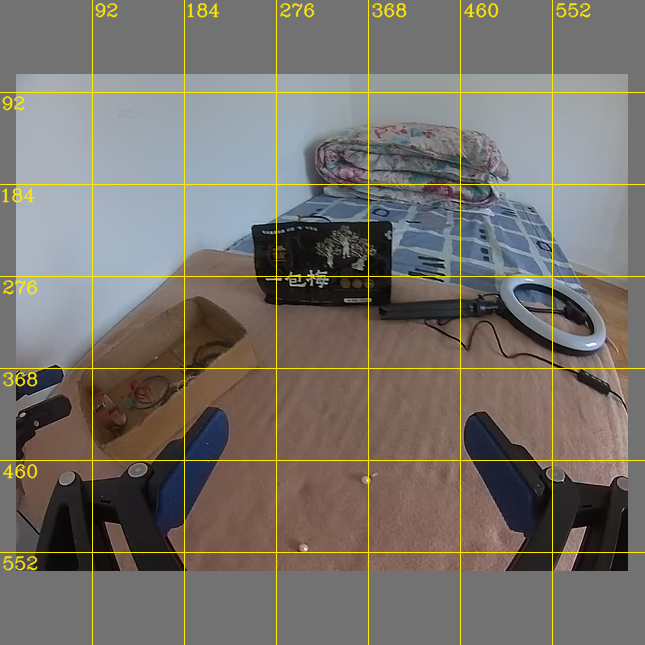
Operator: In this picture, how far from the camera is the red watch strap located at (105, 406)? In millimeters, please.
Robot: Approximately 297 mm.
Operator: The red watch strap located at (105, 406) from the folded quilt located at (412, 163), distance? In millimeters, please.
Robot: Approximately 1140 mm.
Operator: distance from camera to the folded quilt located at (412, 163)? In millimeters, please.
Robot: Approximately 937 mm.
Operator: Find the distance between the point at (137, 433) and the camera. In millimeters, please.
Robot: Approximately 274 mm.
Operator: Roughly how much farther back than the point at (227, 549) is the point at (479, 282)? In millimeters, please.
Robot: Approximately 354 mm.
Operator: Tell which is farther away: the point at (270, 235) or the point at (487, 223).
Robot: The point at (487, 223).
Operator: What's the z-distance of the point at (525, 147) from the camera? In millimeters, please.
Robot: Approximately 976 mm.
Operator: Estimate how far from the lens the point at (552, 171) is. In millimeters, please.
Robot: Approximately 969 mm.
